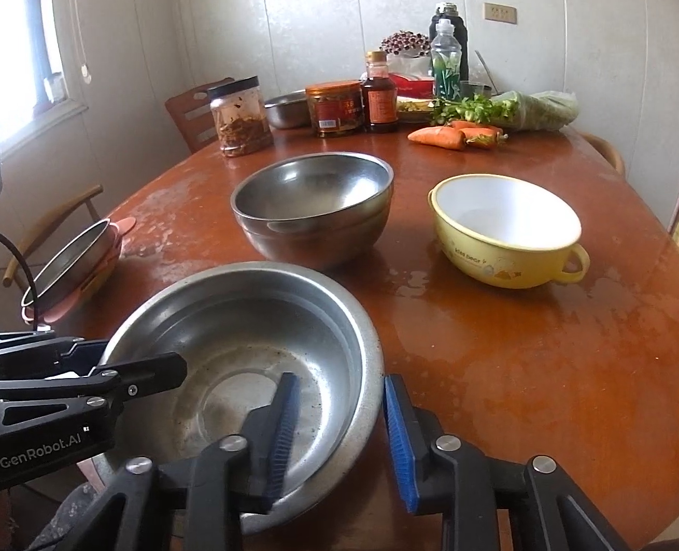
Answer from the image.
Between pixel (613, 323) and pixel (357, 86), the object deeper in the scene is pixel (357, 86).
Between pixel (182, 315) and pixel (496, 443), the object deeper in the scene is pixel (182, 315).
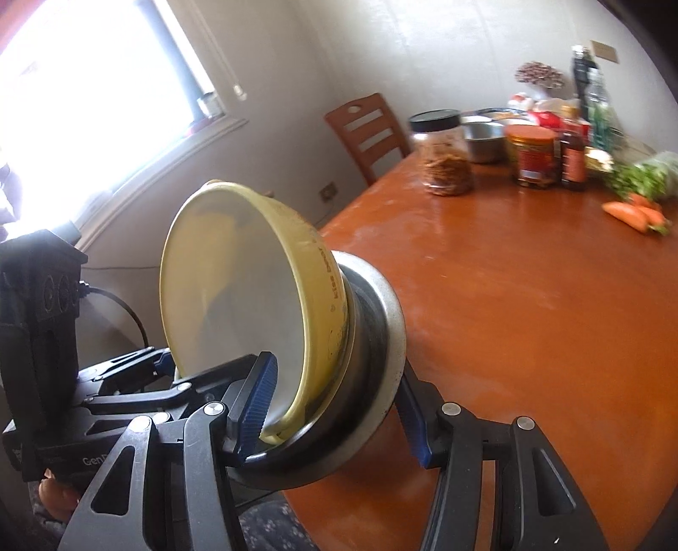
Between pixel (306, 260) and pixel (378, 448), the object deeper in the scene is pixel (378, 448).
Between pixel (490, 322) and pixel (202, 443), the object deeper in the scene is pixel (490, 322).
